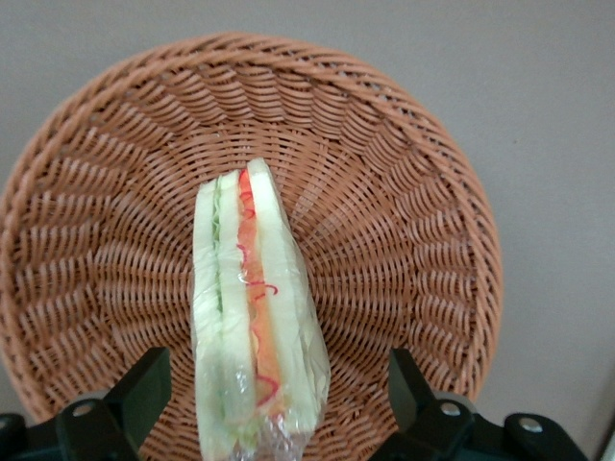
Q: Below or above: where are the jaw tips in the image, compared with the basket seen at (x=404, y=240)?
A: below
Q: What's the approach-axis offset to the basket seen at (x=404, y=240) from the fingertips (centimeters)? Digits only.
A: 9.6
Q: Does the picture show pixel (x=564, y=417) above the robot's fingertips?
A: no
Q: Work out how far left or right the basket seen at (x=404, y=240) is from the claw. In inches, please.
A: right by 3.0
